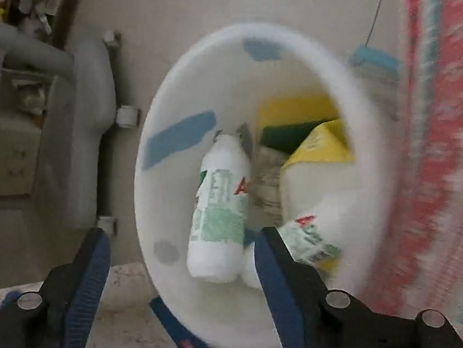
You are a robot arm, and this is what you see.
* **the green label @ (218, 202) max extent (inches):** 2.1
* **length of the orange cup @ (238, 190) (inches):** orange cup not found
